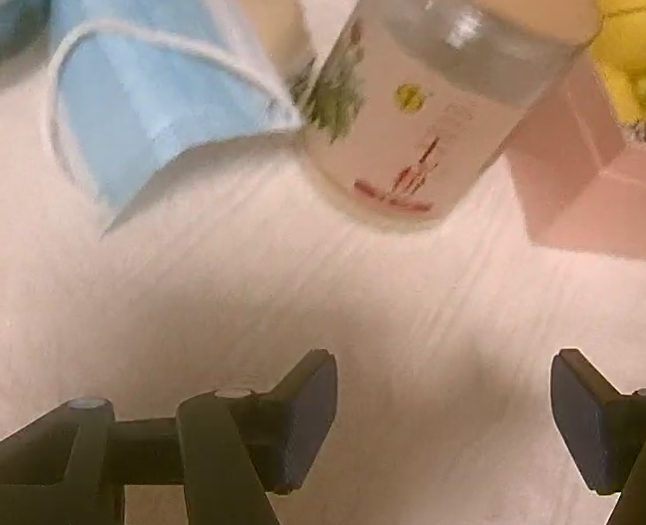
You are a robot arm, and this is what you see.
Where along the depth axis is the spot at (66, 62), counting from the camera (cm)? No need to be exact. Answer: 20cm
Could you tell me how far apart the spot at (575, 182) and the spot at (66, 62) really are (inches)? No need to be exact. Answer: 8in
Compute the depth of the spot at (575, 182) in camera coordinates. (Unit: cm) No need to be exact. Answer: 25cm
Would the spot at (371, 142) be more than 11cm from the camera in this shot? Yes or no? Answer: yes
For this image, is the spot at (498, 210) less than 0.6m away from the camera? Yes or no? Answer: yes
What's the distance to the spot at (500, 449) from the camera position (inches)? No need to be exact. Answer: 8in
